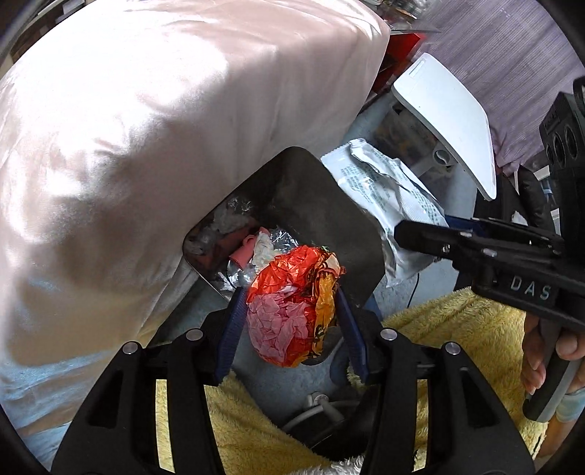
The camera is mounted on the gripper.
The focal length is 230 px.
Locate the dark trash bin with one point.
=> (322,216)
